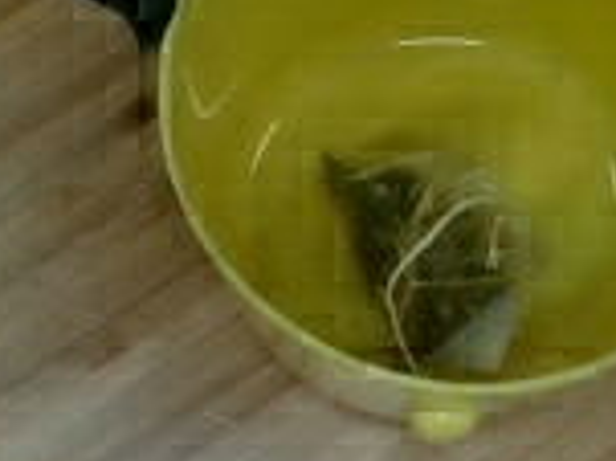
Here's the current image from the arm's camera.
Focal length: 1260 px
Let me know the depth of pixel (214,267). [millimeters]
294 mm

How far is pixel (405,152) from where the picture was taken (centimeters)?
29.1 cm

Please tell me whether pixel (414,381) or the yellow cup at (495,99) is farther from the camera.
The yellow cup at (495,99)

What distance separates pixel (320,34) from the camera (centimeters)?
28.2 cm

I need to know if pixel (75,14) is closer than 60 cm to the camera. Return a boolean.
True

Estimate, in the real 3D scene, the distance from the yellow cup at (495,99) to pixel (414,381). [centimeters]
10.2 cm

